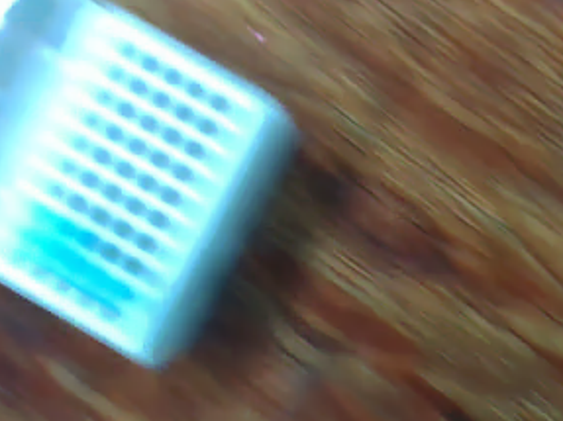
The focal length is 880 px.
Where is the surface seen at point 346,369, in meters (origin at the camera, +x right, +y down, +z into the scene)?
(0.030, 0.073, 0.406)

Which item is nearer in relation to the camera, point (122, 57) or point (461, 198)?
point (122, 57)

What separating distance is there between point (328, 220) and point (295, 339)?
0.188ft

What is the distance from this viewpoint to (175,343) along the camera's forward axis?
0.399m

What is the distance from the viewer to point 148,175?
1.196 ft

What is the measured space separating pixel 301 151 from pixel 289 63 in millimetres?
42

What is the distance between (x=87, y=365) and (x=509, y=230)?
20.6 cm

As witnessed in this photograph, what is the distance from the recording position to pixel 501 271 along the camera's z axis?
0.398 m

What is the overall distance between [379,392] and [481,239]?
84mm

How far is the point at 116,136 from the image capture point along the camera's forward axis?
14.47 inches

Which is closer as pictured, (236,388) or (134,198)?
(134,198)

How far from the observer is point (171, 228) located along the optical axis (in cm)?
36.2

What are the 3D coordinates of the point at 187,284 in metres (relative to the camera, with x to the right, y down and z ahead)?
(-0.038, 0.030, 0.362)

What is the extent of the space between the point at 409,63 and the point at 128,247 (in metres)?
0.153

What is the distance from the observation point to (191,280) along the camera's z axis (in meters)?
0.364

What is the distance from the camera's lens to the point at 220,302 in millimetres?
416

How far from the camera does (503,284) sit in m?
0.397

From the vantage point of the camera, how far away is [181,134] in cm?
36.4

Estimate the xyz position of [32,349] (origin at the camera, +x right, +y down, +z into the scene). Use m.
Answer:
(-0.116, 0.065, 0.427)

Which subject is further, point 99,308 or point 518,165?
point 518,165

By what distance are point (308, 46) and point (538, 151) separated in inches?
4.62
